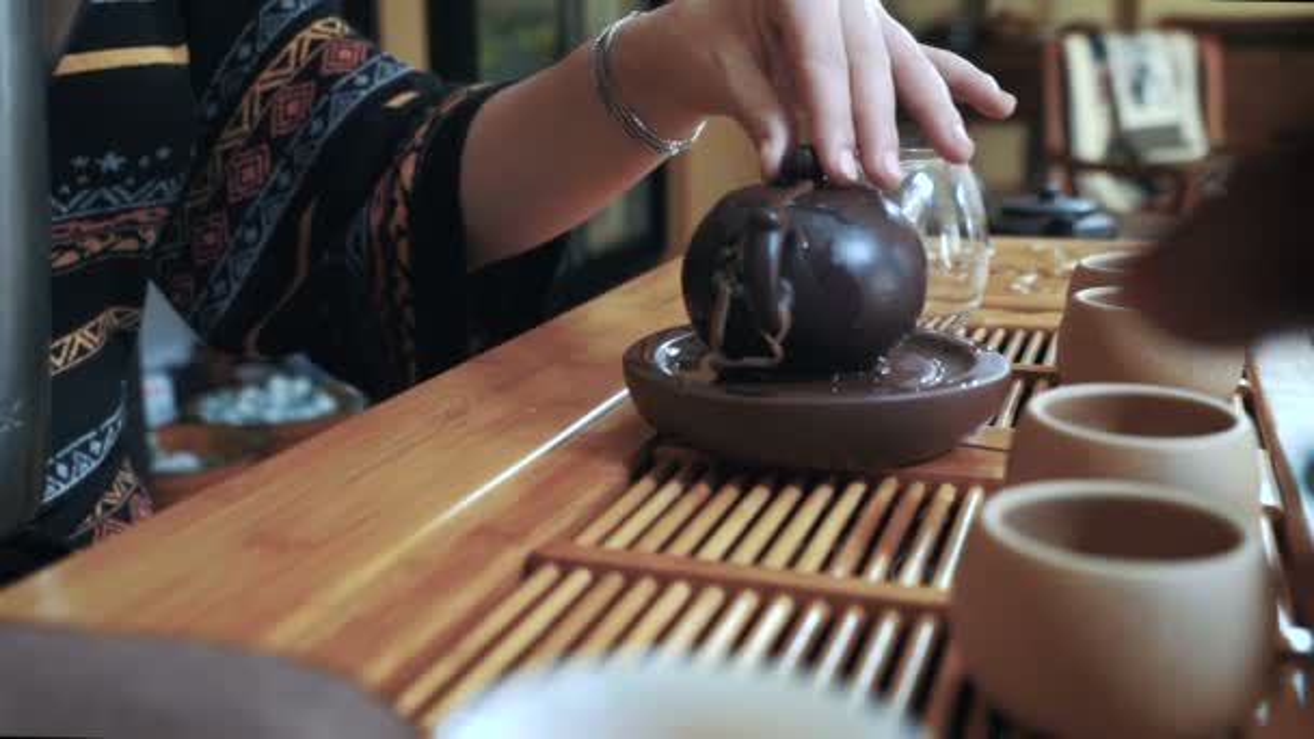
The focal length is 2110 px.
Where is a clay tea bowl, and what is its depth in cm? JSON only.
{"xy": [1140, 441], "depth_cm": 63.3}
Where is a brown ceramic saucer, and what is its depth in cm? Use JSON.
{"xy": [820, 407], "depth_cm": 71.9}
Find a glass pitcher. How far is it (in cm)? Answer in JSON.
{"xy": [947, 234], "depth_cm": 94.8}
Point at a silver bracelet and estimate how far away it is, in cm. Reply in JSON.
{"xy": [621, 106], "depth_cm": 97.0}
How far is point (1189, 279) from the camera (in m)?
0.534
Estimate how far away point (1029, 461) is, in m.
0.658
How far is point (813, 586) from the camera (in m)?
0.650
